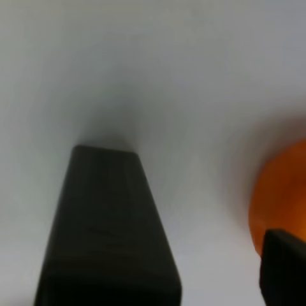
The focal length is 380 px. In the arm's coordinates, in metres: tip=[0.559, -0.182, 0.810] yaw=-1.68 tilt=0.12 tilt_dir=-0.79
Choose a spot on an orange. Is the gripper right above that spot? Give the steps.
Orange: pixel (279, 191)
Going straight down, the gripper lands at: (98, 171)
Offset right in the image ~ 0.075 m
Offset up in the image ~ 0.000 m
Image right, in the arm's axes = (cos(yaw), sin(yaw)) = (cos(-1.68), sin(-1.68)) = (-0.109, -0.994)
Image up, in the arm's axes = (-sin(yaw), cos(yaw)) = (0.994, -0.109)
Move = offset right * image right + offset up * image up = 0.075 * (-0.109, -0.994) + 0.000 * (0.994, -0.109) = (-0.008, -0.075) m
New position = tip + move = (0.559, -0.182) + (-0.008, -0.075) = (0.551, -0.257) m
Length of the move = sqrt((-0.008)**2 + (-0.075)**2) = 0.075 m
Lined up (within 0.02 m)? 0.075 >= 0.02, so no
